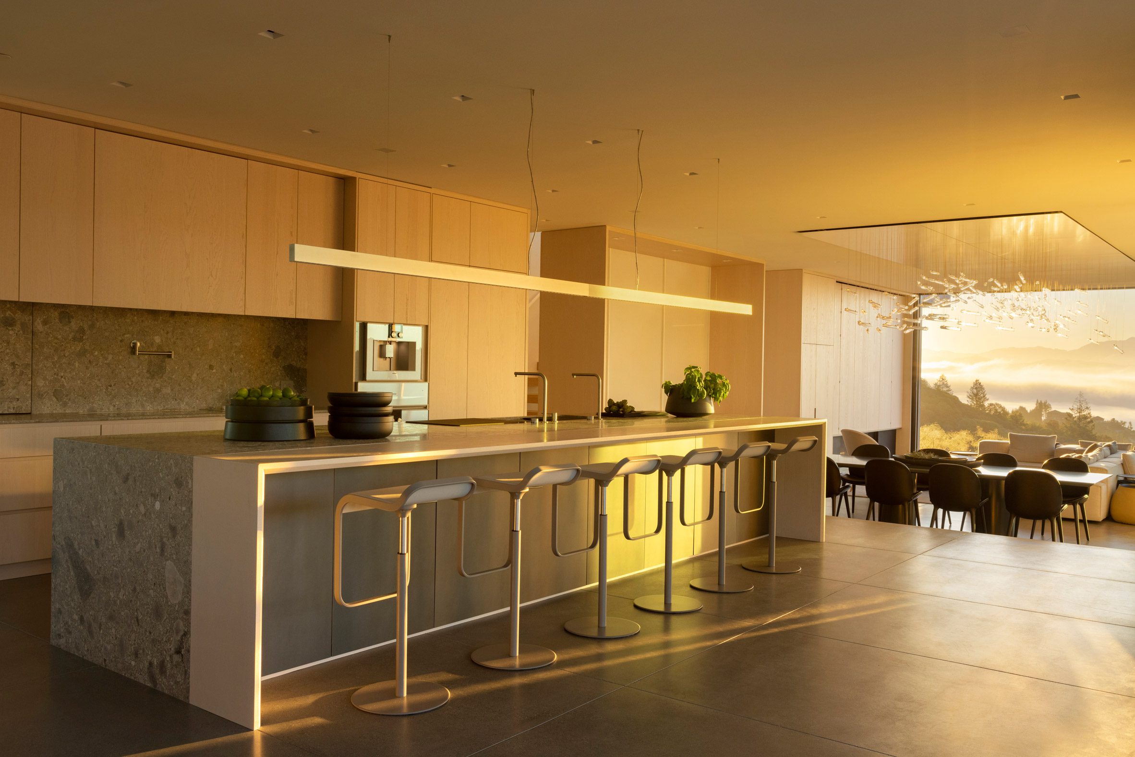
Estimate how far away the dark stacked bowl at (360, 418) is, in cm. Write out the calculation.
Opposite edges: (328, 417), (394, 418)
Physical size ≈ 28.7 cm
Apparent size = √((394 − 328)² + (418 − 417)²) = 66 px
Focal length ≈ 860 px
Distance = focal length × physical size ÷ apparent size = 860 × 28.7 ÷ 66 = 374.0 cm
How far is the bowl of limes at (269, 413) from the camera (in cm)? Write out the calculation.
Opposite edges: (225, 413), (313, 413)
Physical size ≈ 36.5 cm
Apparent size = 313 − 225 = 88 px
Distance = focal length × physical size ÷ apparent size = 860 × 36.5 ÷ 88 = 356.7 cm
